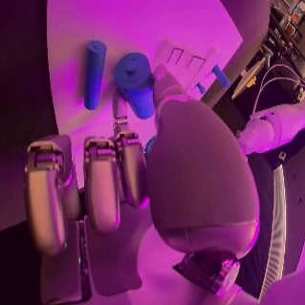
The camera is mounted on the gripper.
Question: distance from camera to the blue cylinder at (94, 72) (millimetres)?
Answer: About 78 mm.

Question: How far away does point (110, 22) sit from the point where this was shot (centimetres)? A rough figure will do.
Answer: About 7 cm.

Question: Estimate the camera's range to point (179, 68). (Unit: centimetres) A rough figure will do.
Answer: About 14 cm.

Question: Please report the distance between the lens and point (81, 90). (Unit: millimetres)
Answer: About 100 mm.

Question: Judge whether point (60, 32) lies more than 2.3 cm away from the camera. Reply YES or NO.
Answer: YES.

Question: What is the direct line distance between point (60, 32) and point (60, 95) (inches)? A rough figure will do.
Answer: About 2 in.

